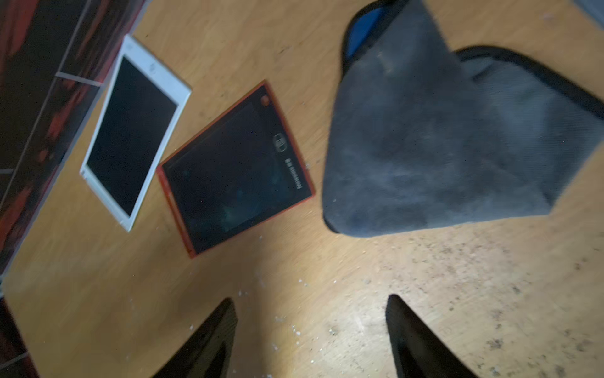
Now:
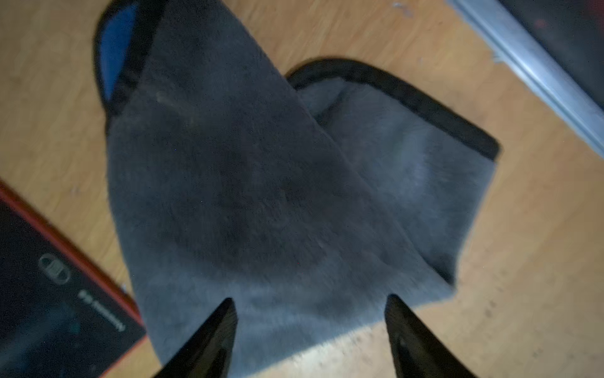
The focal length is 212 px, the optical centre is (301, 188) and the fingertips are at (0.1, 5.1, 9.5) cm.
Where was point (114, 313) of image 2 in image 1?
[299, 177]
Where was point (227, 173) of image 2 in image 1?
[401, 103]
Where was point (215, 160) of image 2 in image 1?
[394, 95]
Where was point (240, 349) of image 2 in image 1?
[373, 212]
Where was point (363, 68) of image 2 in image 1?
[509, 53]
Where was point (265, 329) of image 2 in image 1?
[396, 199]
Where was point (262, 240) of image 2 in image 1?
[413, 143]
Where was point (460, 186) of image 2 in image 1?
[571, 139]
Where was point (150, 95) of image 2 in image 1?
[375, 53]
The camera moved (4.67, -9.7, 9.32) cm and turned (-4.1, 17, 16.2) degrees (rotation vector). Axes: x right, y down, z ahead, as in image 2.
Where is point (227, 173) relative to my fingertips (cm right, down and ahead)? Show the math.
In image 1: (401, 103)
Lens distortion: small, but non-square pixels can throw off triangulation
Depth ≈ 11.9 cm
Right of the camera = (x - centre x) · depth / focal length = (227 - 301) · 11.9 / 212 = -4.2 cm
Down from the camera = (y - centre y) · depth / focal length = (173 - 188) · 11.9 / 212 = -0.8 cm
From the fingertips = (right, down, depth) - fingertips = (-4.2, -0.8, 11.9) - (0.1, 5.1, 9.5) = (-4.3, -5.9, 2.4) cm
If I closed now, would that point be between the fingertips? no
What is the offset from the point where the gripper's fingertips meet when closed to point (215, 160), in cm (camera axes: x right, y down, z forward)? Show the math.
In image 1: (394, 95)
Lens distortion: small, but non-square pixels can throw off triangulation
Depth ≈ 11.9 cm
Right of the camera = (x - centre x) · depth / focal length = (215 - 301) · 11.9 / 212 = -4.8 cm
Down from the camera = (y - centre y) · depth / focal length = (160 - 188) · 11.9 / 212 = -1.6 cm
From the fingertips = (right, down, depth) - fingertips = (-4.8, -1.6, 11.9) - (0.1, 5.1, 9.5) = (-4.9, -6.7, 2.4) cm
If I closed now, would that point be between the fingertips? no
